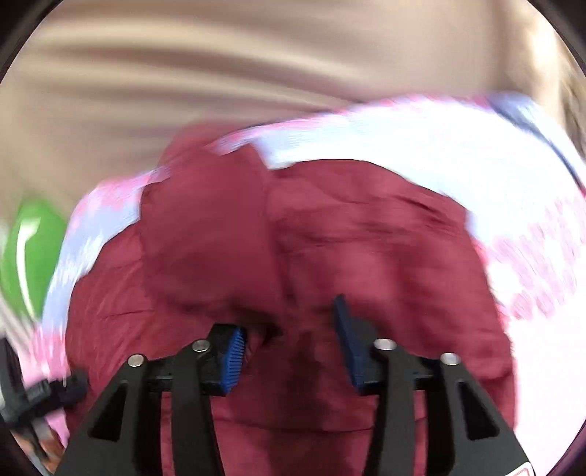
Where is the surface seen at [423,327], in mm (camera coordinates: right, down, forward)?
(77, 51, 115)

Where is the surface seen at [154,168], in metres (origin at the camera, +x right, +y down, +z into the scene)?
(-0.286, -0.152, 0.372)

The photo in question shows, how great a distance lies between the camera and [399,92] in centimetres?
31.8

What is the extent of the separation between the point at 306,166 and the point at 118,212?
37.7 centimetres

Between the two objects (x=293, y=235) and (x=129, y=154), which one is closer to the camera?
(x=293, y=235)

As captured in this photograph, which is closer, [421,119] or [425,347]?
[425,347]

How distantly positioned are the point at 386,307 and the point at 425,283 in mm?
30

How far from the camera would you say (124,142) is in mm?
297

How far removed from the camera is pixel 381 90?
0.32 meters

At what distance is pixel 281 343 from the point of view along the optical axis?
13.4 cm

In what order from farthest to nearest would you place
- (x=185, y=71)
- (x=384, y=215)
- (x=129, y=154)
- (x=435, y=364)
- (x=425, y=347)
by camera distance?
(x=129, y=154) → (x=185, y=71) → (x=384, y=215) → (x=425, y=347) → (x=435, y=364)

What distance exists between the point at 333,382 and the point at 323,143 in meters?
0.28

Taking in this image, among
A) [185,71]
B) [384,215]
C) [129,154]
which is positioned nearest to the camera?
[384,215]

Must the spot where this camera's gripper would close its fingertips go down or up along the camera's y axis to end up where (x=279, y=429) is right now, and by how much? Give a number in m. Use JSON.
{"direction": "down", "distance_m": 0.077}

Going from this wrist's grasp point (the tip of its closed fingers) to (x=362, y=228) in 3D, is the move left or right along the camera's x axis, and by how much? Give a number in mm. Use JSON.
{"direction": "right", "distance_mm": 48}

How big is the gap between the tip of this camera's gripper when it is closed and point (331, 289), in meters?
0.03

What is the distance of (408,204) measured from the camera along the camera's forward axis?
0.540 feet

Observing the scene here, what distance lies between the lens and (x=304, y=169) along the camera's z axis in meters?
0.21

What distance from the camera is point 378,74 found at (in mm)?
288

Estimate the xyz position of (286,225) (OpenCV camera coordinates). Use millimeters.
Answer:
(-8, -15, 180)

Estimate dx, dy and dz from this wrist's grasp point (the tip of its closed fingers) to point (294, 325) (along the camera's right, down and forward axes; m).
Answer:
(-0.002, 0.016, 0.010)

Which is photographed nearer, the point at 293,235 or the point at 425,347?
the point at 425,347

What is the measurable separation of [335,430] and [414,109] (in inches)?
16.50

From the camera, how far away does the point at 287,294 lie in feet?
0.50

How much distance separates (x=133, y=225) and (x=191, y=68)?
0.25 m

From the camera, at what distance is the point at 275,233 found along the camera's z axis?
0.18 metres

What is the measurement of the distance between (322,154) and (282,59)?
17.0 centimetres
